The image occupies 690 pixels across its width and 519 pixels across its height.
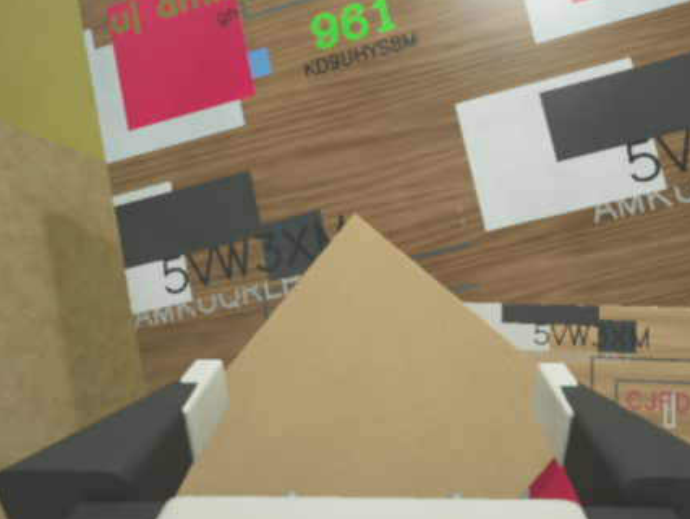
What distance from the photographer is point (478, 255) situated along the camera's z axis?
261mm

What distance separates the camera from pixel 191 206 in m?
0.309

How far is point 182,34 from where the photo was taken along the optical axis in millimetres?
320

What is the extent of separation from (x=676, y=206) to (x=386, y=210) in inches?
7.29

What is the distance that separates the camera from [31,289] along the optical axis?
649 mm

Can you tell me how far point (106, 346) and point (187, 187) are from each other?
56.9cm

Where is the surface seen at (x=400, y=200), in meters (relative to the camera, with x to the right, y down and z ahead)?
(0.040, -0.040, 0.275)

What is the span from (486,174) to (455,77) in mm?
71

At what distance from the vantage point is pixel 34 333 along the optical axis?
2.087 feet

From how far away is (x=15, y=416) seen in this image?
1.909ft

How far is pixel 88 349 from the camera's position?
714mm

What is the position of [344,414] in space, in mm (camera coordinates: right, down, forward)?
(1, 91, 236)

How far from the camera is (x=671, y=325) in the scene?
0.230m
